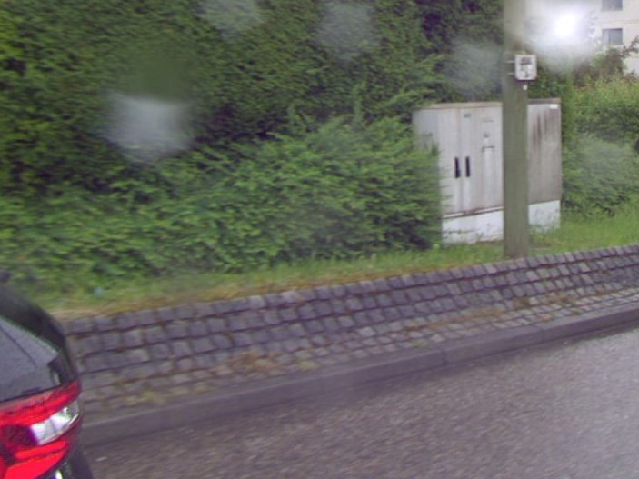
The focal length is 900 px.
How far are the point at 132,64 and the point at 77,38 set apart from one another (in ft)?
1.50

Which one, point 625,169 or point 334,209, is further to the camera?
point 625,169

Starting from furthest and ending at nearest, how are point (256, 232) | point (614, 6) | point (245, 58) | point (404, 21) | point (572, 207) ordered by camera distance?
point (614, 6) > point (572, 207) > point (404, 21) > point (245, 58) > point (256, 232)

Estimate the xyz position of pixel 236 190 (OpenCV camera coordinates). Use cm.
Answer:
(-65, -38, 726)

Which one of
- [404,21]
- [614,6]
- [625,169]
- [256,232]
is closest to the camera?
[256,232]

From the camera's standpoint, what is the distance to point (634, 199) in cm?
1076

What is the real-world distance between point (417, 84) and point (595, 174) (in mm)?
2929

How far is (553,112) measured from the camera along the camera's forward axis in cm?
990

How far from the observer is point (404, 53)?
356 inches

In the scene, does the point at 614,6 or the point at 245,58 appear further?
the point at 614,6

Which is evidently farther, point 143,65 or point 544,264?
point 544,264

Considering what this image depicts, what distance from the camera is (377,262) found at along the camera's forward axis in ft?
23.2

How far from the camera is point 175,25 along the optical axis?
711cm

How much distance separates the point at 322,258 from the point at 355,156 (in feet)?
3.35

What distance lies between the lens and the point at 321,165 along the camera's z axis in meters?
7.63

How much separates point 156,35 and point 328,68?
192 cm

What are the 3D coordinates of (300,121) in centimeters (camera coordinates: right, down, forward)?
(-16, -101, 798)

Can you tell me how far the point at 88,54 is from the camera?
21.0ft

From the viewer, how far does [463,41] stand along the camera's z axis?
10.1 meters

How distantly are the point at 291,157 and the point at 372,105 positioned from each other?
141 cm

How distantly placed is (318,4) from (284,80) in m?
0.85

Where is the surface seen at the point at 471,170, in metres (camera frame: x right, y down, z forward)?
(1.54, -0.67, 9.04)

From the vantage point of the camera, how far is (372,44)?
8.64m
